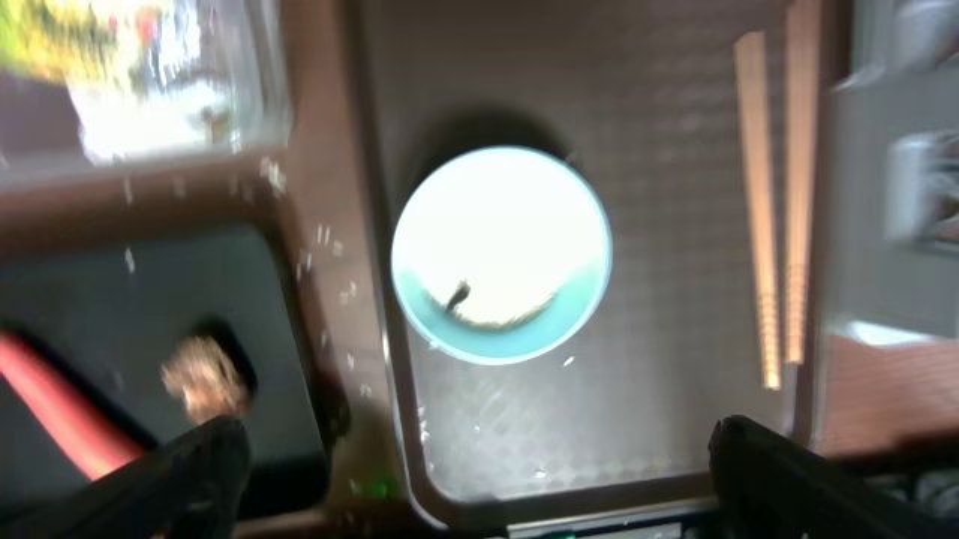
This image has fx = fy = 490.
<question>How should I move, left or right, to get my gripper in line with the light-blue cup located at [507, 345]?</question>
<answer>Right.</answer>
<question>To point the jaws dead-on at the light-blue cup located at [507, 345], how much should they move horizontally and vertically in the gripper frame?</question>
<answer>1.5 cm to the right, 10.1 cm down.</answer>
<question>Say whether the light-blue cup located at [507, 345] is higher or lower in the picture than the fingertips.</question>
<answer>Higher.</answer>
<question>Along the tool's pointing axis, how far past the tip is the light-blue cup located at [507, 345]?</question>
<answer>17.8 cm.</answer>
